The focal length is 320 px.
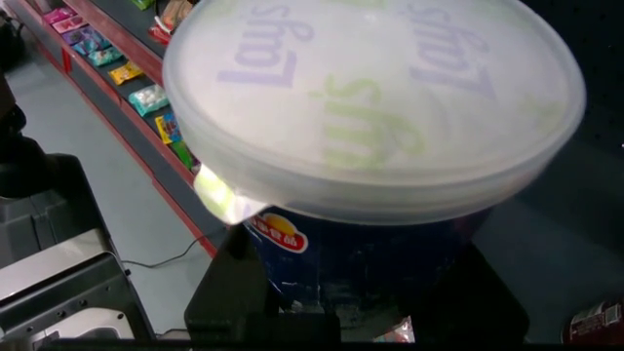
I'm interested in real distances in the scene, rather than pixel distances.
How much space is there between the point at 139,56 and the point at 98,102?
139.0 centimetres

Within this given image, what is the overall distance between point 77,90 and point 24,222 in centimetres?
171.9

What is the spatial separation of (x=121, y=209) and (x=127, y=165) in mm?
243

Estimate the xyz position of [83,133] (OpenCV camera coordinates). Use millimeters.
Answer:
(-1188, -229, 1679)

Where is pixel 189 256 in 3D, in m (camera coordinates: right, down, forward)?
(-0.483, 0.320, 1.287)

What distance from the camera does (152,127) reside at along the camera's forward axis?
1018 millimetres

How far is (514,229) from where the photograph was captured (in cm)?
32.5

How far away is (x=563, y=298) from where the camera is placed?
28.1 cm

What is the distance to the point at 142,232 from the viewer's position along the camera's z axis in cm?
134.8

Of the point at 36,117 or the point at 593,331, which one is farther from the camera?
the point at 36,117

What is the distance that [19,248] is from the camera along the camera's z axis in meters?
0.45

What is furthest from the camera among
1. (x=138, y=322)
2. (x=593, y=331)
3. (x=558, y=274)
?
(x=138, y=322)

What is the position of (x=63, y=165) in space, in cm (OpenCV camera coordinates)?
(-42.3, -2.0, 55.1)

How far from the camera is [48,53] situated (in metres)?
1.91

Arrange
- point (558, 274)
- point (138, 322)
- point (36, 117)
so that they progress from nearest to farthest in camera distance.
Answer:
point (558, 274) → point (138, 322) → point (36, 117)

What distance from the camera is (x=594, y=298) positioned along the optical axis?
283 mm

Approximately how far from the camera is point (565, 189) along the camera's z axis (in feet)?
1.17

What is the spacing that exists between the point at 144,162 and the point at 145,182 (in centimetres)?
9.7

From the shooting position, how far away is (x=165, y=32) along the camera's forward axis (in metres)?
0.56

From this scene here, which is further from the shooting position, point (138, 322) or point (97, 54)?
point (97, 54)

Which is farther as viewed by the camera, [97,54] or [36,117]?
[36,117]

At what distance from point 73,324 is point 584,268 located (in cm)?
58.1

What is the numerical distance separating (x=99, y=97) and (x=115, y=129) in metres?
0.24
